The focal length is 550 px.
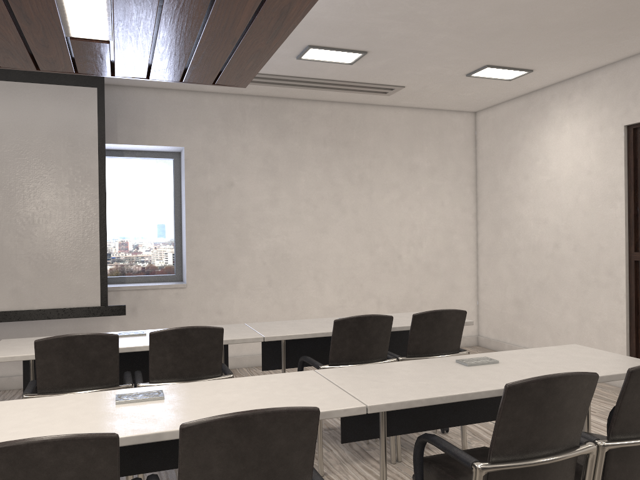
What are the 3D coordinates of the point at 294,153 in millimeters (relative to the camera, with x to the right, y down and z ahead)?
(-288, -964, 6156)

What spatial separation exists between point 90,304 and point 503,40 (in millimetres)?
4106

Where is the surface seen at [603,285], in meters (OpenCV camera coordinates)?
(2.64, 0.43, 5.16)

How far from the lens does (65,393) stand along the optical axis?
2697 millimetres

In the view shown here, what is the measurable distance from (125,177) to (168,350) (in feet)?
11.8

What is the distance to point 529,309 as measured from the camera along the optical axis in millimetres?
6105

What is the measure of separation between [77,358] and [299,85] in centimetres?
377

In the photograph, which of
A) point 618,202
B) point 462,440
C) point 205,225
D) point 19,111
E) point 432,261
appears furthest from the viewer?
point 432,261

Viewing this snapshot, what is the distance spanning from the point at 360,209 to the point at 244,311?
1.77 meters

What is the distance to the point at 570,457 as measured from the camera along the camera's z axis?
1.87 m

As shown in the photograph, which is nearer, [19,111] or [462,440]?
[462,440]

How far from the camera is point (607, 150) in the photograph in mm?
5093

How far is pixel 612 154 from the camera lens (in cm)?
505

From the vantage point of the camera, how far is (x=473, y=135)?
6955mm

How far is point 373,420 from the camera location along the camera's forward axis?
2589 millimetres

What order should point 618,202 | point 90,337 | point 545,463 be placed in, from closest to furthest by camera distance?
point 545,463 → point 90,337 → point 618,202

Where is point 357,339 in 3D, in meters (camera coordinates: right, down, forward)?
(0.21, 0.57, 3.19)

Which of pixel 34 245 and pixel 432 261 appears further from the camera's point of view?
pixel 432 261

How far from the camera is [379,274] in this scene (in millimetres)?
6512

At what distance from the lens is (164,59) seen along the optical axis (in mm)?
3331

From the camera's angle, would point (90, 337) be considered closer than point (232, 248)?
Yes

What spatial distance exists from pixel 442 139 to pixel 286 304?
2.79 meters

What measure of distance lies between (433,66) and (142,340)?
350cm
